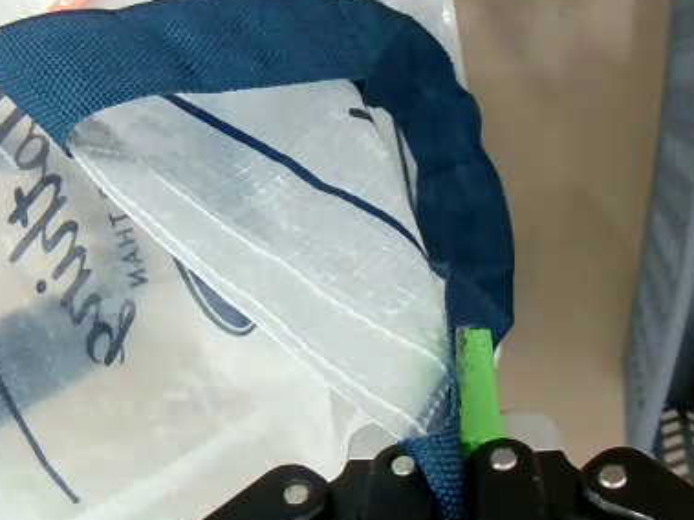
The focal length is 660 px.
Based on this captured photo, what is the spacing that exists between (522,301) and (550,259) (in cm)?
2.6

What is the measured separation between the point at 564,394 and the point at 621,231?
9.4 centimetres

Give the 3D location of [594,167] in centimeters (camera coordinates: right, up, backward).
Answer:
(12.0, 4.4, -30.4)

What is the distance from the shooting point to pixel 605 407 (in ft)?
1.104

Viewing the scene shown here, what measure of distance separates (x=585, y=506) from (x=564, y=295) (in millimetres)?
242

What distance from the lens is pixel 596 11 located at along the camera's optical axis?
0.927 feet

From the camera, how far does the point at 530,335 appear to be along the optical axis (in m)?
0.337

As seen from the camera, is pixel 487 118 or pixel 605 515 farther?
pixel 487 118

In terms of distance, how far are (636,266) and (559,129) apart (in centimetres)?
7.9

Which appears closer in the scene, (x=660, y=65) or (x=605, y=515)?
(x=605, y=515)

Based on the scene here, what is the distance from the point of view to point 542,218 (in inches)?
12.53

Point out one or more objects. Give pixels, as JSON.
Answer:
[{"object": "navy strap handle", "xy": [458, 229]}]

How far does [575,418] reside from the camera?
0.343 meters

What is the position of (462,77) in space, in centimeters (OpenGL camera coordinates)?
(5.5, 8.6, -30.2)

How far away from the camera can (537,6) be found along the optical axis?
289 millimetres

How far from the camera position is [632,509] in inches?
3.55

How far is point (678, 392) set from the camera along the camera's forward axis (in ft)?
1.021
